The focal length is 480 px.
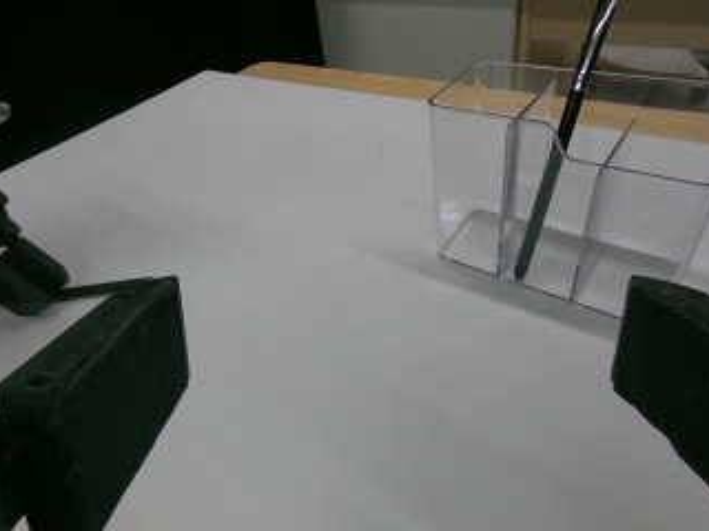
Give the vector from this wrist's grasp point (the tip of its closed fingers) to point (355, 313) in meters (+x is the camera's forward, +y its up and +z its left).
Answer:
(0.164, -0.021, 0.008)

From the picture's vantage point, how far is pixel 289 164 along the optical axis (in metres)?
0.422

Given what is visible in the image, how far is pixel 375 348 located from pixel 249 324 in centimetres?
7.8

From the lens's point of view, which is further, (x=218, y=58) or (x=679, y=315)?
(x=218, y=58)

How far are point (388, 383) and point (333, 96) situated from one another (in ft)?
1.239

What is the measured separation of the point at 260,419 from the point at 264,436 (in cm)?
1.0

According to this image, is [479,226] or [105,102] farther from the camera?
[105,102]

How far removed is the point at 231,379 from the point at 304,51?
1.587 meters

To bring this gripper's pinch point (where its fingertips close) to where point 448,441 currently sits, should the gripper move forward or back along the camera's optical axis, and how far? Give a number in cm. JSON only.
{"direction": "forward", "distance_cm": 9.8}

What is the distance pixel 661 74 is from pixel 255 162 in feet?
5.268

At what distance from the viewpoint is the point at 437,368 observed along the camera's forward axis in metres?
0.240

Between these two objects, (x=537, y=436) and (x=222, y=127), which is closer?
(x=537, y=436)

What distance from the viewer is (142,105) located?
0.596 metres

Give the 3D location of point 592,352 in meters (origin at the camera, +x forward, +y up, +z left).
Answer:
(0.232, -0.042, -0.115)

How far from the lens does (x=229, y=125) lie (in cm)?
50.8

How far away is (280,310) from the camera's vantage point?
0.287 meters

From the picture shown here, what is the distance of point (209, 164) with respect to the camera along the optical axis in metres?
0.445

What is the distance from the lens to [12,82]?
1098mm

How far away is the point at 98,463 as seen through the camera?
0.065 metres

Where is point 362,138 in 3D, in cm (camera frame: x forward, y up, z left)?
(43.8, 11.6, -0.7)

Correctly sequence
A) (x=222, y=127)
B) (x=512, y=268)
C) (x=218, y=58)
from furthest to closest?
(x=218, y=58) > (x=222, y=127) > (x=512, y=268)

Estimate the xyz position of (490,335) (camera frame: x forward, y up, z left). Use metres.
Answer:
(0.250, -0.036, -0.071)

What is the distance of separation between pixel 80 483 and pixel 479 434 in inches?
7.08

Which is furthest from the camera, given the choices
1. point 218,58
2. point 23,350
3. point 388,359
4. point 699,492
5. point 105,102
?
point 218,58

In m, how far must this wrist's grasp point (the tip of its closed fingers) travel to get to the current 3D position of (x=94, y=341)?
0.064

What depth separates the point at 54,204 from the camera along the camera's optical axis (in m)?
0.432

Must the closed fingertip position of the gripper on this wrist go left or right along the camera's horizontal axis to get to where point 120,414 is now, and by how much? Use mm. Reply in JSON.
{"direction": "left", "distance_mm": 43}
